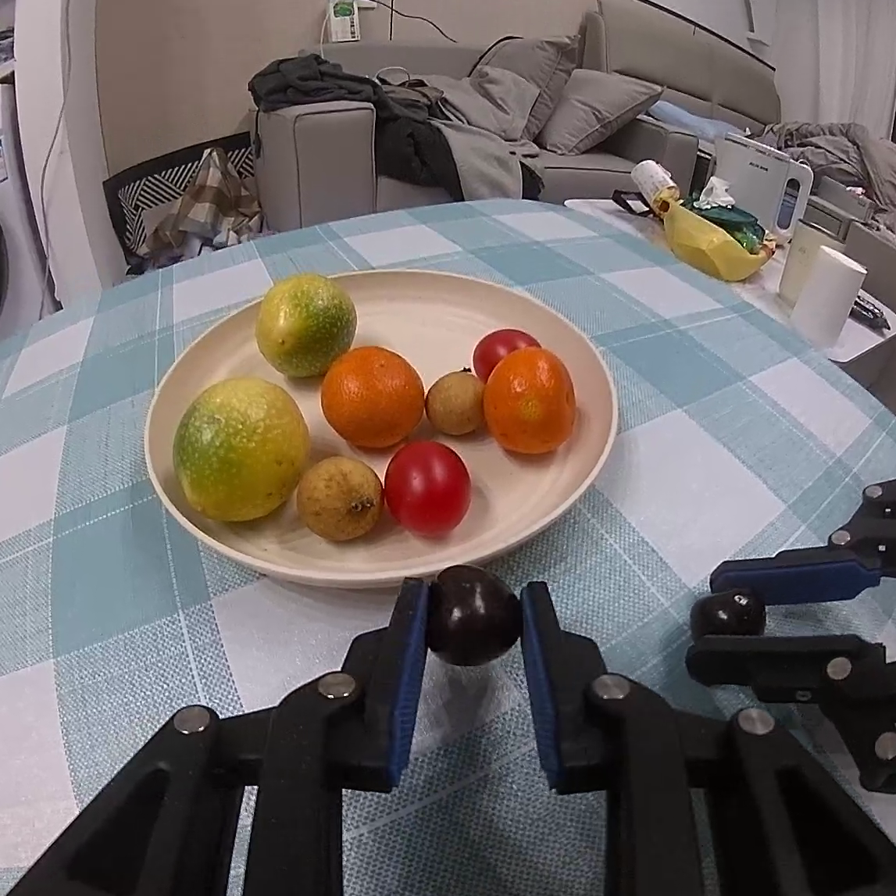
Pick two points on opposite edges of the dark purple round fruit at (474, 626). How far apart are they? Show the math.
Actual size ≈ 2.5 cm
Edge pixels: (472, 666), (478, 567)
Size in pixels = √((478 − 472)² + (666 − 567)²) = 99 px
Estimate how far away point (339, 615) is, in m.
0.15
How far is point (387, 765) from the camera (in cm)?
6.8
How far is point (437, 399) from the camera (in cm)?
18.4
